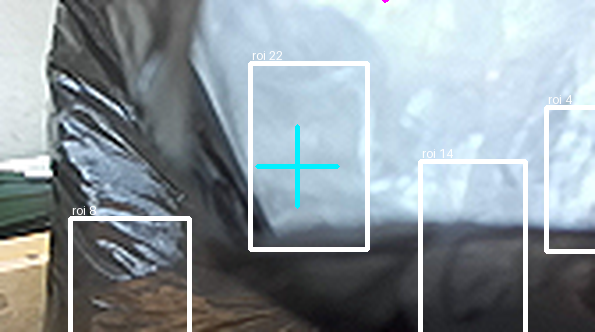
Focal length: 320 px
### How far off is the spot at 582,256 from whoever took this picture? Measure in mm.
Depth: 142 millimetres.

